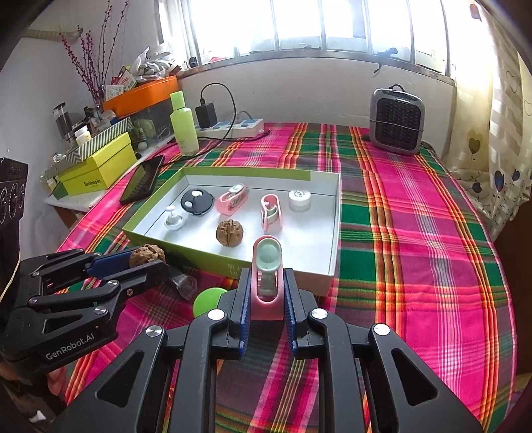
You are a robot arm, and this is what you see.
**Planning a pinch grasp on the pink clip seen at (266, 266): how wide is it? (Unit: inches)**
I'd say 0.7 inches.

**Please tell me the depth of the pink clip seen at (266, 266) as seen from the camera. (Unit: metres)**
Around 0.113 metres.

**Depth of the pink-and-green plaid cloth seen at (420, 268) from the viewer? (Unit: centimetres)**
The depth is 16.4 centimetres.

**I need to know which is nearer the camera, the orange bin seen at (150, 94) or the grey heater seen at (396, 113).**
The grey heater is in front.

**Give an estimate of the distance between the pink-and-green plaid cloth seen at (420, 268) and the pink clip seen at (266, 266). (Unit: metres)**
About 0.170 metres.

